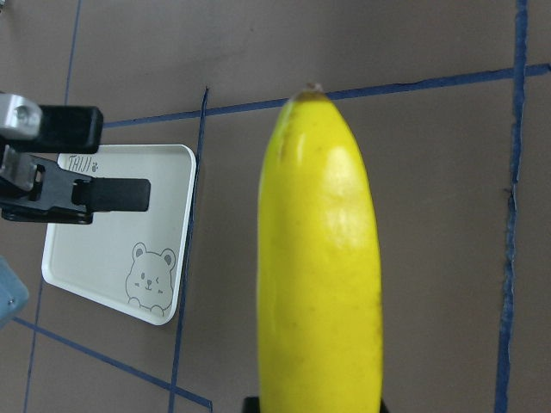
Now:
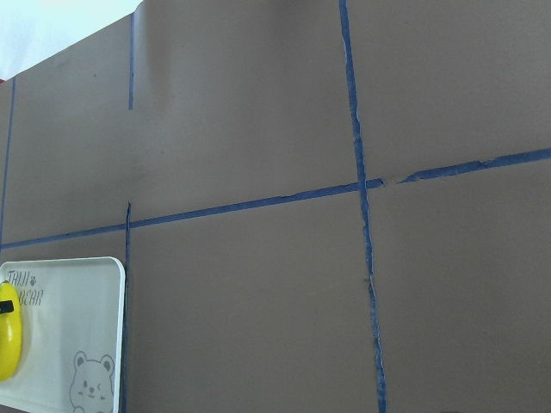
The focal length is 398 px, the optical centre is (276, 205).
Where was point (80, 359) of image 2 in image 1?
[139, 250]
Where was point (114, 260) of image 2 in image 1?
[186, 148]
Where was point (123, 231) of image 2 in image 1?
[197, 118]
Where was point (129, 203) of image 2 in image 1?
[207, 88]
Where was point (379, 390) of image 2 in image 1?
[503, 320]
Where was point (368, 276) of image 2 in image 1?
[511, 185]
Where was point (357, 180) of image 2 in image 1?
[513, 65]
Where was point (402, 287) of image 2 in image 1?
out of view
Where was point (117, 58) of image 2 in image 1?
out of view
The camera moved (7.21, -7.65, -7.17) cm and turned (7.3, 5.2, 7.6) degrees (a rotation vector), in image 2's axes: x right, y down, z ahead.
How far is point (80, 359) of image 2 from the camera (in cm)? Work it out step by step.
Match in image 1: (139, 250)
Lens distortion: small
Without the rotation = (139, 250) rotated by (-7.3, -5.2, -7.6) degrees = (104, 326)
Disparity in y = 326 − 359 = -33 px
Pixels from centre = 326 − 205 = 121 px
Depth = (focal length × move down − pixels from centre × move ahead) ÷ disparity = (398 × (-7.65) − 121 × (-7.17)) ÷ (-33) = (-3044.7 − (-867.57)) ÷ (-33) = -2177.13 ÷ (-33) = 66.0 cm
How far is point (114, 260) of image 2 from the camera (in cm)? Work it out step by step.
Match in image 1: (186, 148)
Lens distortion: small
Without the rotation = (186, 148) rotated by (-7.3, -5.2, -7.6) degrees = (145, 213)
Disparity in y = 213 − 260 = -47 px
Pixels from centre = 213 − 205 = 8 px
Depth = (focal length × move down − pixels from centre × move ahead) ÷ disparity = (398 × (-7.65) − 8 × (-7.17)) ÷ (-47) = (-3044.7 − (-57.36)) ÷ (-47) = -2987.34 ÷ (-47) = 63.6 cm
